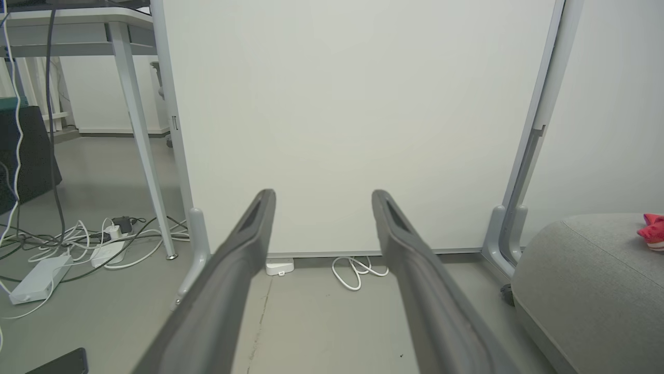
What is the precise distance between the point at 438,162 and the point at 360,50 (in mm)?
385

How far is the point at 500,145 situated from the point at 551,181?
242 mm

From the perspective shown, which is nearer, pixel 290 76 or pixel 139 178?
pixel 290 76

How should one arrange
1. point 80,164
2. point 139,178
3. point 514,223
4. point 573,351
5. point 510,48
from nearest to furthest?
point 573,351
point 510,48
point 514,223
point 139,178
point 80,164

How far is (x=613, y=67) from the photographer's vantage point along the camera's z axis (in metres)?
0.672

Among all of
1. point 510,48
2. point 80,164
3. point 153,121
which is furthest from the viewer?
point 153,121

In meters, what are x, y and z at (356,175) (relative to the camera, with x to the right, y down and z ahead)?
(0.073, -0.011, 0.751)

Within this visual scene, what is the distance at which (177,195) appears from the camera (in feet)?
4.741

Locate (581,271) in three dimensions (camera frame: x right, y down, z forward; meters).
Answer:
(0.475, 0.177, 0.464)

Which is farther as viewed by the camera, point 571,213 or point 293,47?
point 571,213

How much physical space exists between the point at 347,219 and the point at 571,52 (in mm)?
779

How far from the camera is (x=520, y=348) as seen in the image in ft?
2.031

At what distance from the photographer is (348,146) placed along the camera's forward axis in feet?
2.353

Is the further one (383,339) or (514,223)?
(514,223)

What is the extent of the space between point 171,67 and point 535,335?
3.554ft

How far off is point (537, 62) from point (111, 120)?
144.03 inches

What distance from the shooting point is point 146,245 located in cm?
97.5

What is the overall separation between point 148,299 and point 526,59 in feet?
4.162

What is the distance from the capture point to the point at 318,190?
2.495 ft

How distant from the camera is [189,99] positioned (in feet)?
2.117

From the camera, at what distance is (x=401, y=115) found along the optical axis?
2.284ft

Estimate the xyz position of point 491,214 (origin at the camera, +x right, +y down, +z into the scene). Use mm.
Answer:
(528, 119, 835)

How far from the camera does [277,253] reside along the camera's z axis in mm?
832
